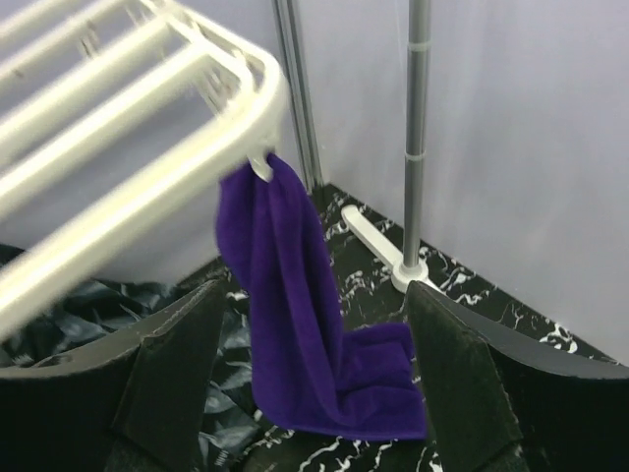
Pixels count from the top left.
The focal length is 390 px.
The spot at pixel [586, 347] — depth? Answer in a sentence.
That's 52.7 centimeters.
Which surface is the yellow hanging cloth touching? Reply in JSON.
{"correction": "the hanging cloth is purple, not yellow", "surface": "black with white veins"}
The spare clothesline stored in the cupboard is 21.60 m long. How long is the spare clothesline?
21.60 m
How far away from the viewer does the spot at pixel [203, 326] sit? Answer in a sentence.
That's 12.3 centimeters.
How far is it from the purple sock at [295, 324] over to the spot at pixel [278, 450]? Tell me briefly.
~25.6 centimeters
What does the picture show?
A purple cloth hangs from a white slatted rack above a black marble-patterned surface, with dark gripper fingers in the foreground.
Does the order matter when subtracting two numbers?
Yes, swapping two different numbers in a subtraction changes the sign of the result.
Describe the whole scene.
A white rack reaches in from the upper left, with a purple cloth hanging from it and its lower end resting on a black surface with white veins. A grey pole with a white foot stands behind it against pale panels. Crinkled black material lies at the left, and two dark gripper fingers show at the bottom.
